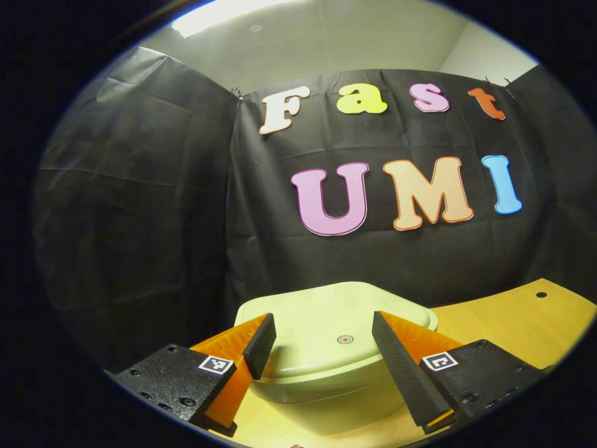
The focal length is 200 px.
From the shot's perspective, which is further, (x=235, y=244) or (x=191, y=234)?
(x=235, y=244)

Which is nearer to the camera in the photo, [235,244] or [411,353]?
[411,353]

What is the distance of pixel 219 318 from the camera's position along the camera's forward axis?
2.235 feet

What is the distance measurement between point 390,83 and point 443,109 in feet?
0.92

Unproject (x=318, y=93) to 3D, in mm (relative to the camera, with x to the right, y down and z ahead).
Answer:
(66, -699, 728)

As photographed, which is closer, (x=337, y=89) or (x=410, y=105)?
(x=410, y=105)

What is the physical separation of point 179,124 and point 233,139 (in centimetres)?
33.8

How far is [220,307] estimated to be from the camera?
708 mm

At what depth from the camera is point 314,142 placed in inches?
28.43

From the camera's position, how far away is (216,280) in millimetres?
729

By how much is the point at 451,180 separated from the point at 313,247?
0.59m

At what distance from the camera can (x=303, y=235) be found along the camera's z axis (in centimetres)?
72.7

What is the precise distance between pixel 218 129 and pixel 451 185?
3.388 ft

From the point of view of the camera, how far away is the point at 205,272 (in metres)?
0.68

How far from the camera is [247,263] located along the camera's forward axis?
80.0cm

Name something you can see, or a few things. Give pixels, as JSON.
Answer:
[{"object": "desk", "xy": [504, 323]}, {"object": "garbage bin", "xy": [330, 379]}]

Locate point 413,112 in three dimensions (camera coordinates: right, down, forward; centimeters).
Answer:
(45.0, -52.8, 58.2)

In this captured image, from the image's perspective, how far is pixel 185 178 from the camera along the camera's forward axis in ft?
2.05
